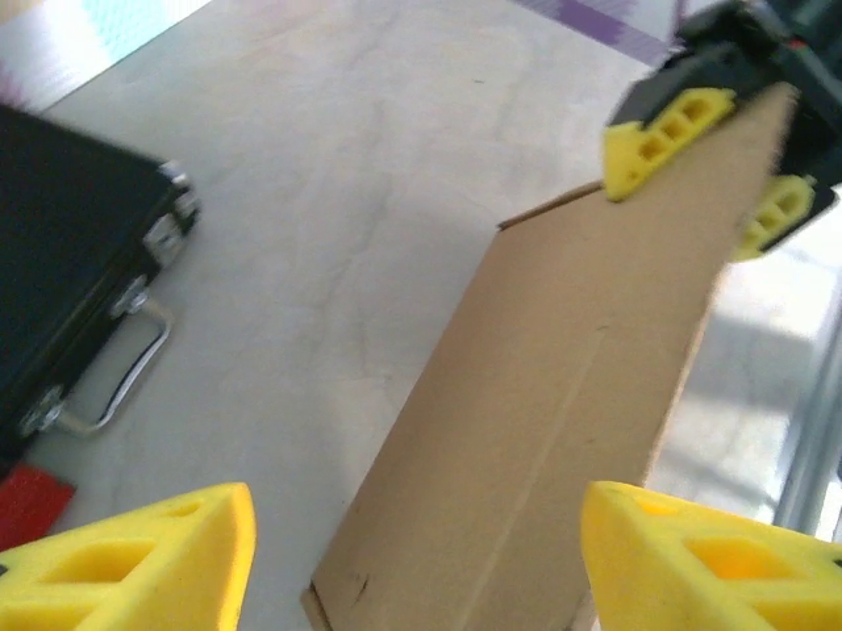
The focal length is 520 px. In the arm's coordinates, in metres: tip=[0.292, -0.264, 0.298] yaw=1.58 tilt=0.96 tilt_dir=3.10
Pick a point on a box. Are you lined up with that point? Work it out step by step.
Box: pixel (545, 391)
Going straight down, the gripper lands at: (391, 567)
Offset right in the picture: about 0.063 m
Offset up in the picture: about 0.064 m
Picture right, in the arm's axes = (cos(yaw), sin(yaw)) = (cos(1.58), sin(1.58)) = (-0.009, 1.000)
Picture up, in the arm's axes = (-sin(yaw), cos(yaw)) = (-1.000, -0.009)
Move = offset right * picture right + offset up * picture up = 0.063 * (-0.009, 1.000) + 0.064 * (-1.000, -0.009) = (-0.065, 0.062) m
Goal = tip + move = (0.292, -0.264) + (-0.065, 0.062) = (0.227, -0.202) m
Distance to move = sqrt((-0.065)^2 + 0.062^2) = 0.090 m
Lined up (within 0.02 m)? 0.090 >= 0.02, so no
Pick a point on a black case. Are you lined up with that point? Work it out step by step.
Black case: pixel (98, 216)
Going straight down, the gripper lands at: (391, 567)
Offset right in the picture: about -0.212 m
Offset up in the picture: about 0.227 m
Picture right, in the arm's axes = (cos(yaw), sin(yaw)) = (cos(1.58), sin(1.58)) = (-0.009, 1.000)
Picture up, in the arm's axes = (-sin(yaw), cos(yaw)) = (-1.000, -0.009)
Move = offset right * picture right + offset up * picture up = -0.212 * (-0.009, 1.000) + 0.227 * (-1.000, -0.009) = (-0.225, -0.214) m
Goal = tip + move = (0.292, -0.264) + (-0.225, -0.214) = (0.067, -0.478) m
Distance to move = sqrt((-0.225)^2 + (-0.214)^2) = 0.311 m
Lined up (within 0.02 m)? 0.311 >= 0.02, so no
